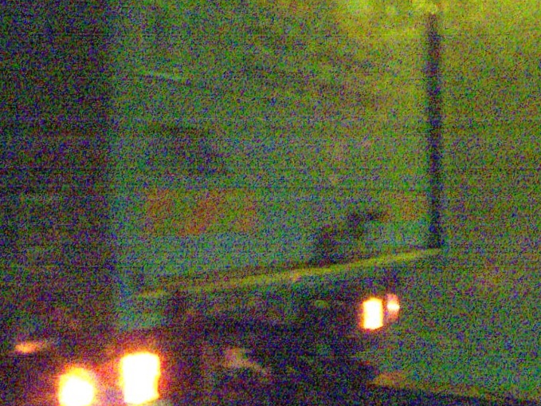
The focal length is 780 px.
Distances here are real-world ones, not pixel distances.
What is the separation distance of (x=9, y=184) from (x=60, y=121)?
261mm

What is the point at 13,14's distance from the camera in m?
2.22

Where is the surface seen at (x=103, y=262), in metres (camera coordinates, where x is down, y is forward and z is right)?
(0.15, 2.03, -0.43)

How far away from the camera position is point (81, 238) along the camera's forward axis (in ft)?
6.79

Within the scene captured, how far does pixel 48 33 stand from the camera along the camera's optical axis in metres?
2.13

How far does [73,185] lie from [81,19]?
0.42 metres

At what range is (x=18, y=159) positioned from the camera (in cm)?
222

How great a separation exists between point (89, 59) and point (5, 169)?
449 mm

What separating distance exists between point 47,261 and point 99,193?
257mm

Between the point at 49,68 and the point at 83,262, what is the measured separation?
0.53m

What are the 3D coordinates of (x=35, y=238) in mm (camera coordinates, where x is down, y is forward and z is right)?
(96, 2168, -651)

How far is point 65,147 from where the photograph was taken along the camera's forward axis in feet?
6.91

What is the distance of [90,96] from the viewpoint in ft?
6.73

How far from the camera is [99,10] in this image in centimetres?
204

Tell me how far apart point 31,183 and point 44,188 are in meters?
0.05

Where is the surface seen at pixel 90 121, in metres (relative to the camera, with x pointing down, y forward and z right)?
(-0.21, 2.07, -0.48)

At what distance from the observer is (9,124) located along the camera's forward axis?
2229mm

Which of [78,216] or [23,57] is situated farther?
[23,57]

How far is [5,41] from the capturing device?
7.40 feet
